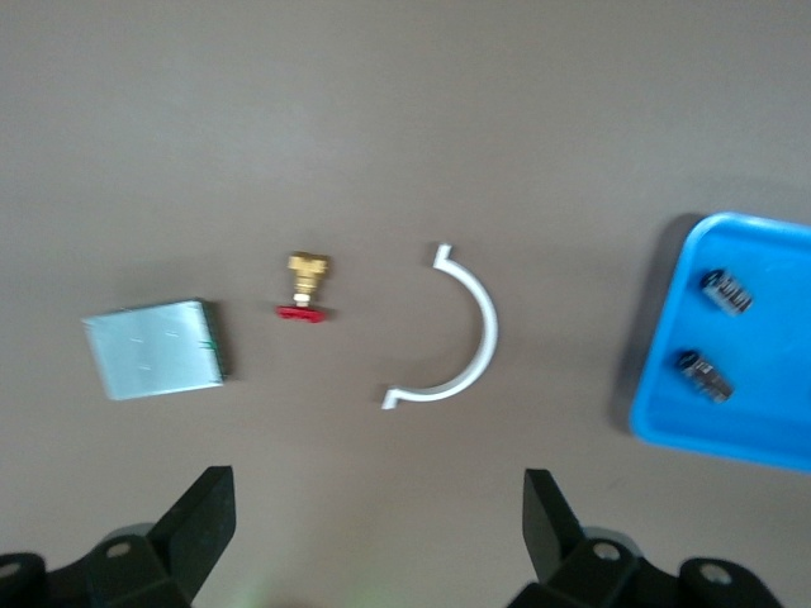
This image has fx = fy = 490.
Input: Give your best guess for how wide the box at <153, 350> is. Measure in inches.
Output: Measured across, the box at <153, 350> comes to 5.5 in.
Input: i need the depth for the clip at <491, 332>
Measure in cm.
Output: In camera coordinates, the clip at <491, 332> has a depth of 53.9 cm.
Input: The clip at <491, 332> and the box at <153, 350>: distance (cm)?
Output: The box at <153, 350> lies at a distance from the clip at <491, 332> of about 37.1 cm.
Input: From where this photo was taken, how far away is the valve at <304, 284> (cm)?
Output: Seen from the camera, the valve at <304, 284> lies at a depth of 52.6 cm.
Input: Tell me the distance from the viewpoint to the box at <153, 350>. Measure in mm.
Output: The range from the camera to the box at <153, 350> is 538 mm.
